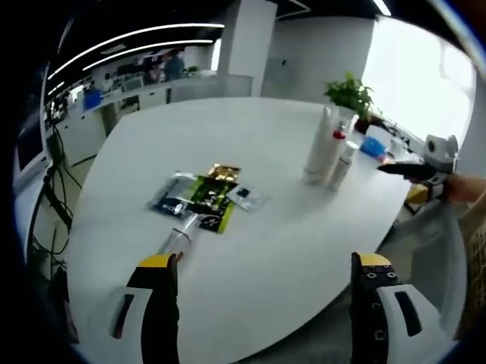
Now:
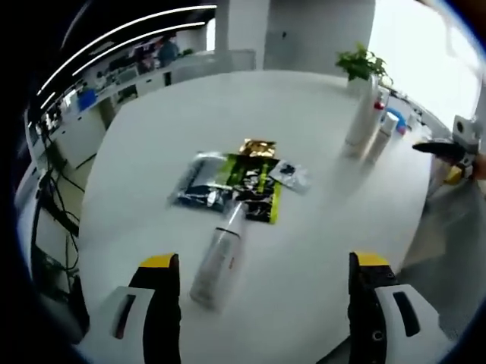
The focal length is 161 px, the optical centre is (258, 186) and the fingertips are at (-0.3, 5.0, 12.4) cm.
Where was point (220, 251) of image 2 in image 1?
[172, 246]
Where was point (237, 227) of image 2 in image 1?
[190, 233]
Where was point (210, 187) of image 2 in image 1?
[178, 200]
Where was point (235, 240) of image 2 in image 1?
[185, 242]
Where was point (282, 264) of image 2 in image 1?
[221, 266]
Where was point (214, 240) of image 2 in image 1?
[169, 240]
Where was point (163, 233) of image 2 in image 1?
[139, 230]
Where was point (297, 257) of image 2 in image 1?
[235, 263]
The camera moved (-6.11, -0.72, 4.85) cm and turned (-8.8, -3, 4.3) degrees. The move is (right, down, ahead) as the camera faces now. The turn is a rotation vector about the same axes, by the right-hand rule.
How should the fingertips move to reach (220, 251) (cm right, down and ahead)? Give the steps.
Match in image 1: (172, 246)
Lens distortion: too large to triangulate
Depth by eye ≈ 14.6 cm
Right of the camera ≈ -3.8 cm
Down from the camera ≈ 6.4 cm
Offset = (right, down, depth) - fingertips = (-3.8, 6.4, 14.6) - (-0.3, 5.0, 12.4) = (-3.5, 1.4, 2.2) cm
Would closing now pinch that exact spot? no
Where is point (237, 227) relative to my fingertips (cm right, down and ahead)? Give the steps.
Match in image 1: (190, 233)
Lens distortion: too large to triangulate
Depth by eye ≈ 17.0 cm
Right of the camera ≈ -2.3 cm
Down from the camera ≈ 4.5 cm
Offset = (right, down, depth) - fingertips = (-2.3, 4.5, 17.0) - (-0.3, 5.0, 12.4) = (-2.0, -0.5, 4.6) cm
Would closing now pinch that exact spot? no
